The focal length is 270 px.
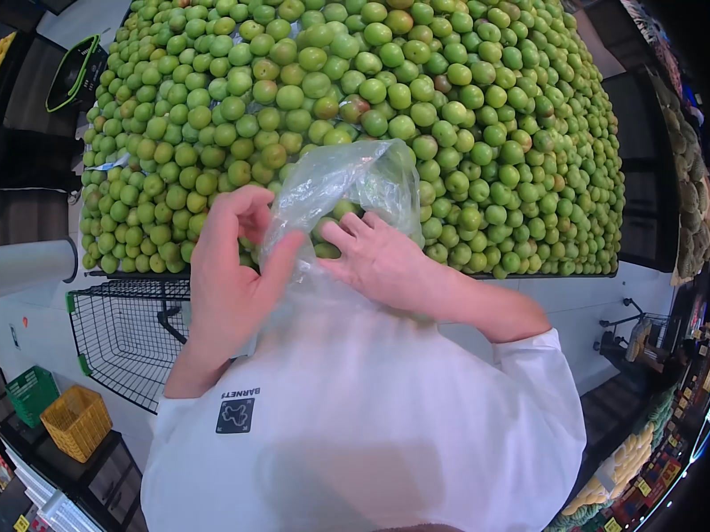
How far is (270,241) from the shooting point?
20.1 cm

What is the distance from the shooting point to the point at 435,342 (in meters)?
0.257

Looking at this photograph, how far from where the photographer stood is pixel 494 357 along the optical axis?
0.319 m

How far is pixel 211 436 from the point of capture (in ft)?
0.550

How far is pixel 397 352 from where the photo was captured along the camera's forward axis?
242mm

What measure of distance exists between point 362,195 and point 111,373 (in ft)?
3.823

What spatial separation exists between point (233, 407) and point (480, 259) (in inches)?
17.89

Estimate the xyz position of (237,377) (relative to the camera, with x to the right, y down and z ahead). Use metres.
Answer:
(-0.109, 0.105, 0.223)

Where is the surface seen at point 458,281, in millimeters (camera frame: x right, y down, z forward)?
(110, 16, 273)

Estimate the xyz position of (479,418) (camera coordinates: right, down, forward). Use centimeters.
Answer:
(10.2, 11.8, 17.5)

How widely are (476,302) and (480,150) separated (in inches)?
9.44

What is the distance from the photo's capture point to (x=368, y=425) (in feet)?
0.560

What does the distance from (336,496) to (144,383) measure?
104.6cm

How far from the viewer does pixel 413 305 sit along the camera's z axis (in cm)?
28.0

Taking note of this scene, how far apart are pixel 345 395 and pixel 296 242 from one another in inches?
5.01

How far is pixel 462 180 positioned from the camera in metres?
0.389

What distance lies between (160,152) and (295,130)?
22.6 cm

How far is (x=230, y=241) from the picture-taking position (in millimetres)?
170
